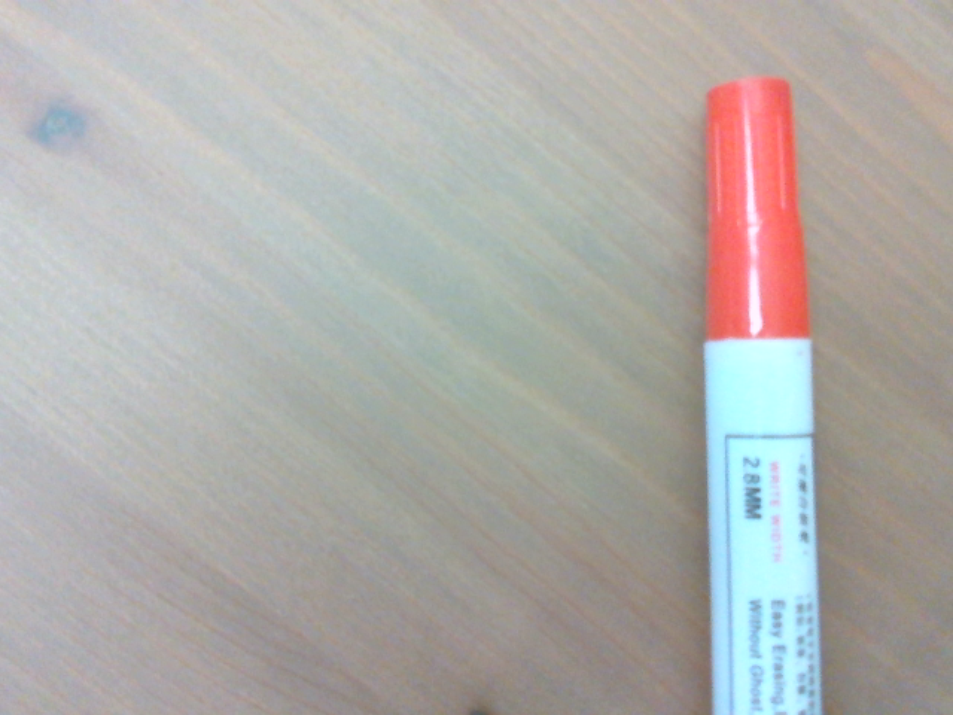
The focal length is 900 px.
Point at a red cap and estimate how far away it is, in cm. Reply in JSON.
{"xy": [758, 209], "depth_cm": 14.3}
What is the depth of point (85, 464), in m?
0.151
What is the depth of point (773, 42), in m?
0.157
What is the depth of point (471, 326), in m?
0.156
